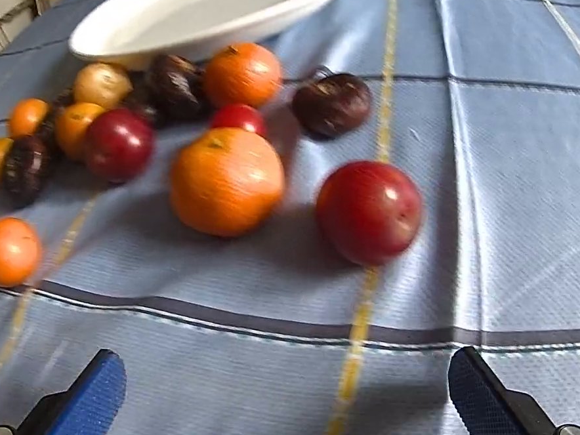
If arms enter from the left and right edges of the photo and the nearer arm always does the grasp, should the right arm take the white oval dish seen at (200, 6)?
no

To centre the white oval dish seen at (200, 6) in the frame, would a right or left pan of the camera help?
left

